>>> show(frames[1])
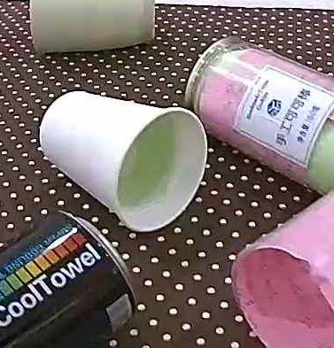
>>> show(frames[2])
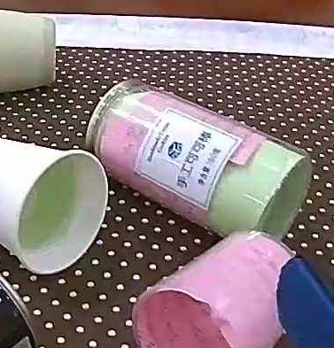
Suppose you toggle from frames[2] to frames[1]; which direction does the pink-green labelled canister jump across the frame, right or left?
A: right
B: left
A
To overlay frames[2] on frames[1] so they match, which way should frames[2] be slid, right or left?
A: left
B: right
B
